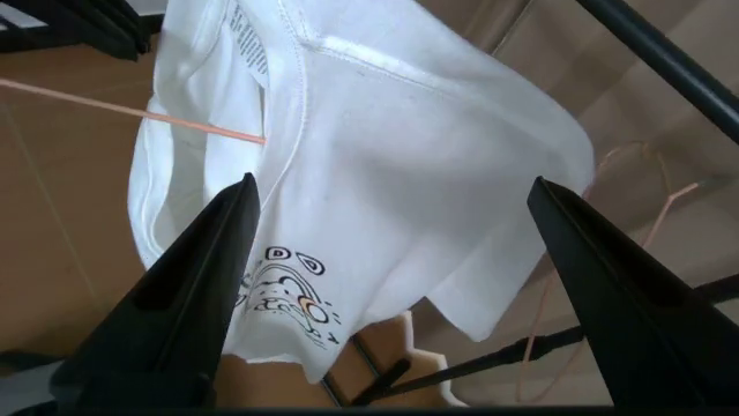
Am I right that the spot at (38, 316) is closer to the camera than the spot at (607, 176), or not? (yes/no) No.
depth of the spot at (74, 286)
Give it in meters. 1.017 m.
How far back from the lens is the spot at (103, 156) (meters)? 1.203 m.
What's the camera depth reading for the spot at (557, 69) (meters)? 0.591 m.
Measure the straight-line distance from the spot at (74, 286) to the spot at (103, 156). Give it in meters. 0.429 m.
What depth does the camera see the spot at (564, 84) at (meters)? 0.595 m.
What's the camera's distance to the spot at (557, 36) (meters)? 0.566 m.
